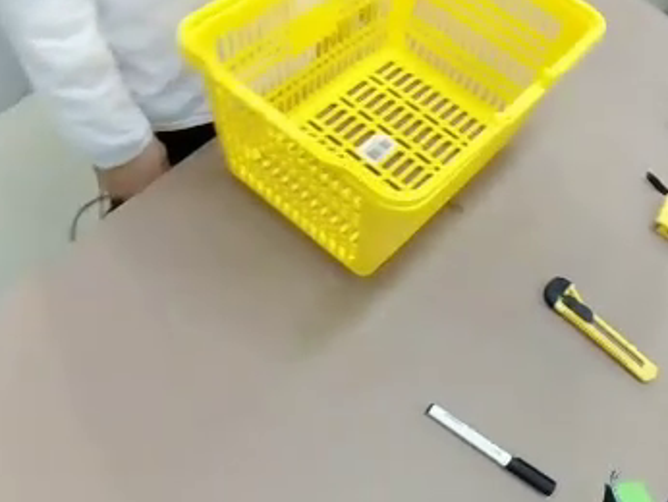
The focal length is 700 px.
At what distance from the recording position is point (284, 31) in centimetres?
65.8

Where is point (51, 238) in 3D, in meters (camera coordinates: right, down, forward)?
(-0.685, -0.037, 1.605)

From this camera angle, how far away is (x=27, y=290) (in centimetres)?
62.7

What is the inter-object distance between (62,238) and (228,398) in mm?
1169

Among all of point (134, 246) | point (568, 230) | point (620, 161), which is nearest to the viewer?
point (134, 246)

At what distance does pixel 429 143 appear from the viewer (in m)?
0.767

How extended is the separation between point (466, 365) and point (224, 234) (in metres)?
0.265

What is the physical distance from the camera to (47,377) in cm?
58.7

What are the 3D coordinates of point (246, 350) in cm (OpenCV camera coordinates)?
(-8.0, 8.9, 62.4)

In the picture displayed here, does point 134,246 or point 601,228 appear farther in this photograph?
point 601,228

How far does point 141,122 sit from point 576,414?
52.5 cm

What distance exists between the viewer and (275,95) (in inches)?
27.87

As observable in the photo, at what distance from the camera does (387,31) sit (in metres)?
0.805

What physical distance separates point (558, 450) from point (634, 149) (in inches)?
16.32

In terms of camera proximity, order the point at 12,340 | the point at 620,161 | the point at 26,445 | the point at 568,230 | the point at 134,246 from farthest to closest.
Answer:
the point at 620,161, the point at 568,230, the point at 134,246, the point at 12,340, the point at 26,445

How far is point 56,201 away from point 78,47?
1.161 metres

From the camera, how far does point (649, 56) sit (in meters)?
0.928

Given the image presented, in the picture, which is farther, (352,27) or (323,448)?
(352,27)

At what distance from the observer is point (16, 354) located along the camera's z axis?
1.946 ft

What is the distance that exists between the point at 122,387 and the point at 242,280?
15.1 cm

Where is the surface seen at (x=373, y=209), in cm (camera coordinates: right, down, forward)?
(2.9, -3.1, 52.1)

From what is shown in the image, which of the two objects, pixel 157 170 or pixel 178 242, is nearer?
pixel 178 242

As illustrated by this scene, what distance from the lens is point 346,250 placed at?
63.0 centimetres
